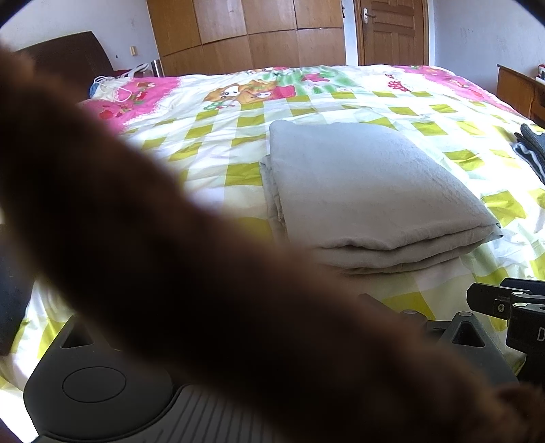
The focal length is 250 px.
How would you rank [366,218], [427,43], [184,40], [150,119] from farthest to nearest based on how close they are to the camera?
[427,43] > [184,40] > [150,119] > [366,218]

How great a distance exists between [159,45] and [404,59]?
2.624m

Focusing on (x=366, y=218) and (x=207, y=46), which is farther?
(x=207, y=46)

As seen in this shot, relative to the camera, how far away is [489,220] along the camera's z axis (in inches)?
6.44

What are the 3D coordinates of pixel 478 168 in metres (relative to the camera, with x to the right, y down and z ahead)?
(0.299, -0.097, 0.272)

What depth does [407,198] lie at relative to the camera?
0.203m

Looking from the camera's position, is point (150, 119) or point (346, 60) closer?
point (150, 119)

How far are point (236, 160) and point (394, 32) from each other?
3.026m

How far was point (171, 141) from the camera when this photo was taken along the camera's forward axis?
46.7 cm

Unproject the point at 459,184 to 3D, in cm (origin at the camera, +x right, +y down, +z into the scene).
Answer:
(19.1, -5.2, 20.6)

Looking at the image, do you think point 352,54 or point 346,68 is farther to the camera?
point 352,54

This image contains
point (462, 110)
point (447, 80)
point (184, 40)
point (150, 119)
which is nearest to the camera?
point (462, 110)

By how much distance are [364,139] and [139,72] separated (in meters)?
1.663

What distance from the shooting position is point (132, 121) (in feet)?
2.165

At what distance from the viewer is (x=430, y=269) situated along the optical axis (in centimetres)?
17.8

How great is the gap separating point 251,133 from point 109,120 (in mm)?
613

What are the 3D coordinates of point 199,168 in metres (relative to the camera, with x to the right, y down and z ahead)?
(-0.102, -0.092, 0.336)

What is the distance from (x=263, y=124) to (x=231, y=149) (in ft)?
0.386

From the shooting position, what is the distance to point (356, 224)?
18.0cm

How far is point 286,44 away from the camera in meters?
1.757

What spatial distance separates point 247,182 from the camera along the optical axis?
0.962 ft

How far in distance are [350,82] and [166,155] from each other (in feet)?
1.877

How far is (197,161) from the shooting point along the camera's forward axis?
353 mm
